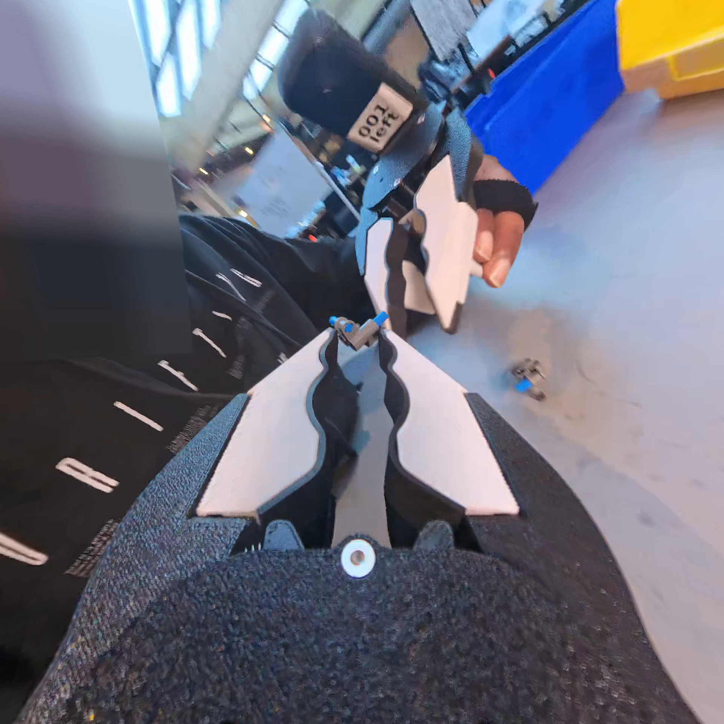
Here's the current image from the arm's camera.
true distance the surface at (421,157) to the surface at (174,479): 20 cm
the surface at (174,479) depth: 7 cm
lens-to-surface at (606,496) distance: 14 cm
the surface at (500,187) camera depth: 18 cm
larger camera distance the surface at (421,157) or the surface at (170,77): the surface at (170,77)
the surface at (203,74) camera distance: 425 cm
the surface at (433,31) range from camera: 166 cm
